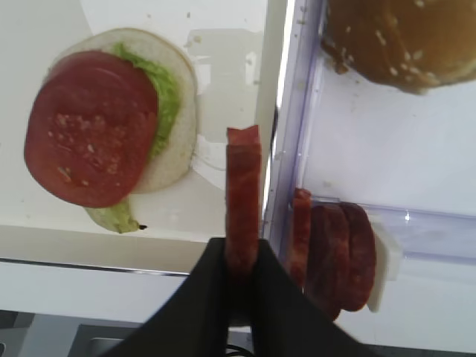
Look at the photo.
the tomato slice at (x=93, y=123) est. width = 0.060 m.
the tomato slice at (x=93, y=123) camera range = 0.186 m.
